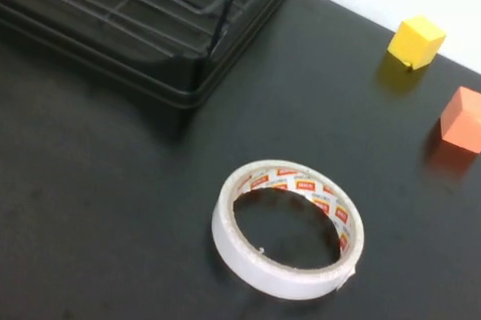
Input: What gripper opening do I need for the tape roll? A rough figure will do.
Output: The estimated width of the tape roll is 92mm.
Input: Hey, how wide's the small yellow block seen at (x=416, y=42)? A rough figure will do.
Output: The width of the small yellow block seen at (x=416, y=42) is 44mm.
Input: Find the real distance, not the image one, between the tape roll seen at (x=280, y=280) and the small yellow block seen at (x=416, y=42). A rough figure will do.
Output: The segment joining the tape roll seen at (x=280, y=280) and the small yellow block seen at (x=416, y=42) has a length of 325mm.
